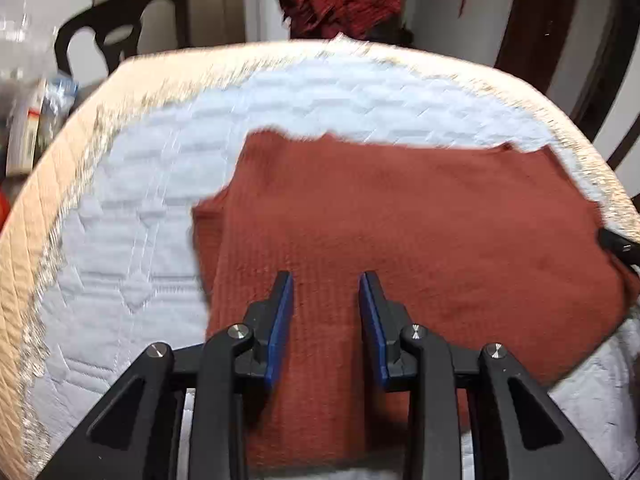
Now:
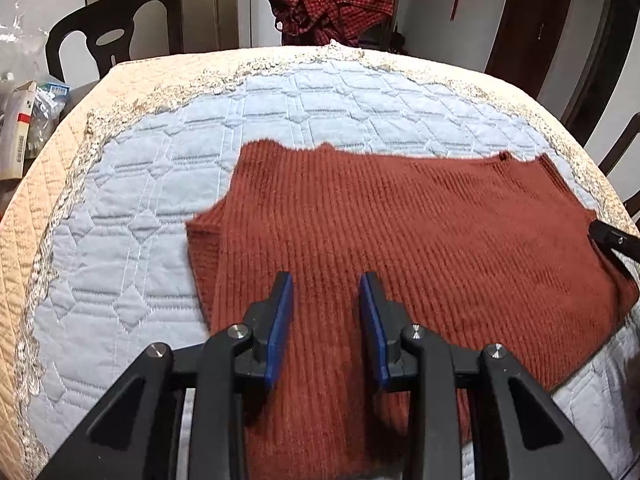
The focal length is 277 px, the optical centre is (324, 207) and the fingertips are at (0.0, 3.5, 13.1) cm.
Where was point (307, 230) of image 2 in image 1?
[309, 214]
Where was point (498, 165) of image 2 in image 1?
[501, 155]
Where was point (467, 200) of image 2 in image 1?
[468, 188]
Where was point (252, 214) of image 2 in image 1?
[256, 199]
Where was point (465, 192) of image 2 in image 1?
[467, 181]
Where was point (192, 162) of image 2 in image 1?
[198, 152]
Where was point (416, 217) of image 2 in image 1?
[417, 203]
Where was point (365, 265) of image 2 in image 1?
[366, 249]
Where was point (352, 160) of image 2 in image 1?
[356, 148]
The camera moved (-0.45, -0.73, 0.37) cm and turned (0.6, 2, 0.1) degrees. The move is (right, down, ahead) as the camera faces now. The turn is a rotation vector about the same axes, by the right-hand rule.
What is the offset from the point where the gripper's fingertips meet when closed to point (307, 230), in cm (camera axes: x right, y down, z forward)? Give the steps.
Same point in image 1: (309, 214)
Lens distortion: small
Without the rotation = (309, 214) rotated by (-0.6, -2, -0.1) degrees = (299, 217)
Disparity in y = 217 - 230 = -13 px
Pixels from centre = 217 - 207 = 10 px
Depth = (focal length × move down - pixels from centre × move ahead) / disparity = (277 × (-0.73) - 10 × 0.37) / (-13) = (-202.21 - 3.7) / (-13) = -205.91 / (-13) = 15.8 cm
Right of the camera = (x - centre x) × depth / focal length = (307 - 324) × 15.8 / 277 = -1.0 cm
Down from the camera = (y - centre y) × depth / focal length = (230 - 207) × 15.8 / 277 = 1.3 cm
From the fingertips = (right, down, depth) - fingertips = (-1.0, 1.3, 15.8) - (0.0, 3.5, 13.1) = (-1.0, -2.2, 2.7) cm
Between the fingers? no
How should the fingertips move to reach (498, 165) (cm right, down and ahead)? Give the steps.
Same point in image 1: (501, 155)
Lens distortion: too large to triangulate
Estimated depth ≈ 21.9 cm
Right of the camera ≈ 16.2 cm
Down from the camera ≈ -3.9 cm
From the fingertips = (right, down, depth) - fingertips = (16.2, -3.9, 21.9) - (0.0, 3.5, 13.1) = (16.2, -7.4, 8.8) cm
Between the fingers? no
